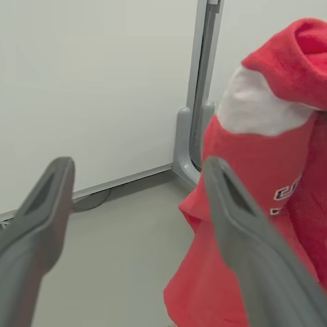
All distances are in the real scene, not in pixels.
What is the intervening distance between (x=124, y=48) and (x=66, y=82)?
0.458 feet

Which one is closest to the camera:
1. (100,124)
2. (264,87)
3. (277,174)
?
(264,87)

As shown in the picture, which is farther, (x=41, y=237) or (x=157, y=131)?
(x=157, y=131)

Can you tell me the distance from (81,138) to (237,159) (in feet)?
2.014

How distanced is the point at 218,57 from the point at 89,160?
1.334 ft

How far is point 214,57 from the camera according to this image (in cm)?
83.4

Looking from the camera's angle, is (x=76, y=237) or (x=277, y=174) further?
(x=76, y=237)

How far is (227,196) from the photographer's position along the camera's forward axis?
83 millimetres

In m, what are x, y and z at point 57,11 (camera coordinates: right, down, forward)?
(-0.189, -0.273, 0.582)

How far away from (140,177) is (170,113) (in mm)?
188

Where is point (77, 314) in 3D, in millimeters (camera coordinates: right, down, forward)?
(-159, 279, 636)

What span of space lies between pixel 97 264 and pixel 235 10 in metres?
0.662

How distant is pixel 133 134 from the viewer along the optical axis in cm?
81.7

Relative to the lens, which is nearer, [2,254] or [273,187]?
[2,254]

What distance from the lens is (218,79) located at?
876 millimetres

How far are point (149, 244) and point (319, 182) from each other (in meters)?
0.637

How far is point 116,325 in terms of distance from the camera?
2.055 feet

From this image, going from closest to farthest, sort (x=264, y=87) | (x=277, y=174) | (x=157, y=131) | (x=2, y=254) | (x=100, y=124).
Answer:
(x=2, y=254) → (x=264, y=87) → (x=277, y=174) → (x=100, y=124) → (x=157, y=131)

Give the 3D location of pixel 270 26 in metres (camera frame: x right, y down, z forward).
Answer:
(0.279, -0.356, 0.873)

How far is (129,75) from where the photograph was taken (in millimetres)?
732

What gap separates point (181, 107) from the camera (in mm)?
861

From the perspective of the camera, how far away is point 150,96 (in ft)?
2.587

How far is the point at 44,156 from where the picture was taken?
71.5 cm
